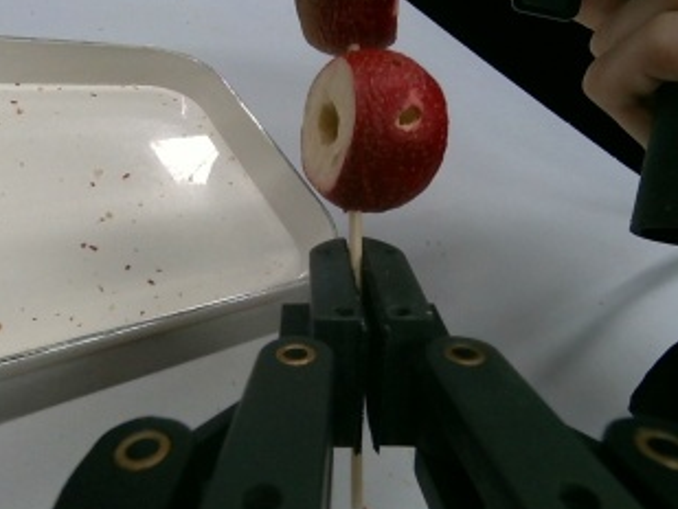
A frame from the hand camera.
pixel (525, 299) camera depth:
0.225 m
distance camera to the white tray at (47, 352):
0.107 m
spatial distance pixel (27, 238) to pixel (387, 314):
0.125 m
